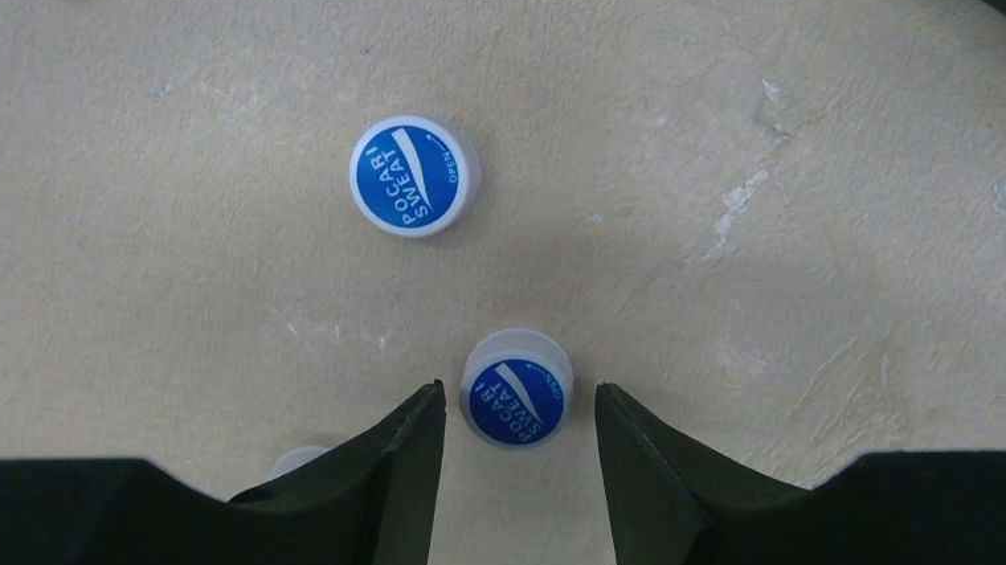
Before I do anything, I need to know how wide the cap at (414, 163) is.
31 mm.
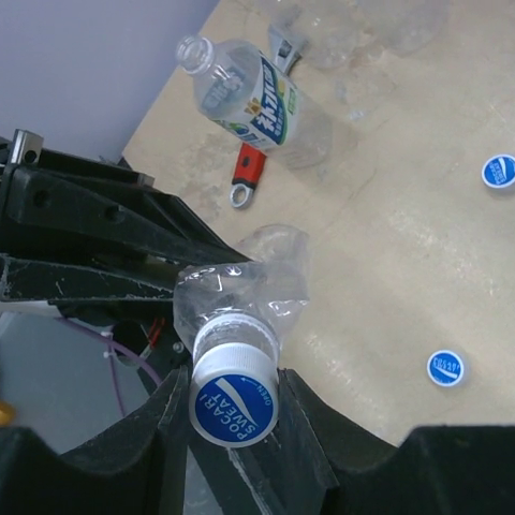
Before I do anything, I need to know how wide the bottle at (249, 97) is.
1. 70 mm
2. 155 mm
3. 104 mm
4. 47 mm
1
